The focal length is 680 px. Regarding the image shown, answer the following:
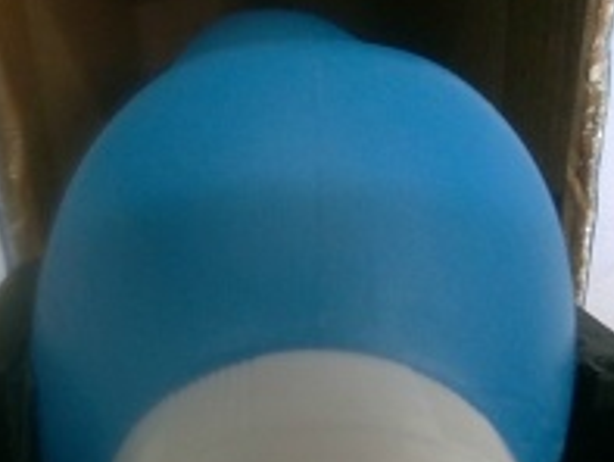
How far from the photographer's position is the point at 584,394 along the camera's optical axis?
0.275 feet

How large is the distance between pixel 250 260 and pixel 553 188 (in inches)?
2.24

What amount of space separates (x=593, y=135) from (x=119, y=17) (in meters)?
0.17

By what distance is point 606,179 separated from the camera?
29.0 centimetres

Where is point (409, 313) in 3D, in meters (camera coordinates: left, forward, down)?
(-0.010, 0.071, 0.008)

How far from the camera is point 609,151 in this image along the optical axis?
0.29m

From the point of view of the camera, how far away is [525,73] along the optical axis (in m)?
0.13

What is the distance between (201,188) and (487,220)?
0.03 m

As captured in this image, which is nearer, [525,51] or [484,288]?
[484,288]

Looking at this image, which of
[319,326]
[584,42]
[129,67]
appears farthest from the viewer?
[129,67]

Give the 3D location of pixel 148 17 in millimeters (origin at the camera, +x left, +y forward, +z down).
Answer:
(60, 253, -80)

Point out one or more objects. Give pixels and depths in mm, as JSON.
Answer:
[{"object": "bottle", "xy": [303, 245], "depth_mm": 70}]

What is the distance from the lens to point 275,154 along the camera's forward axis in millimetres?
72

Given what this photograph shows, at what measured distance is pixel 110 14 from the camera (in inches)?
8.35

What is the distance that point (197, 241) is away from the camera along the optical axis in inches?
2.75

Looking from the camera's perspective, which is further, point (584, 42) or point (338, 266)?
point (584, 42)

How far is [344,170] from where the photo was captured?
7.2 centimetres
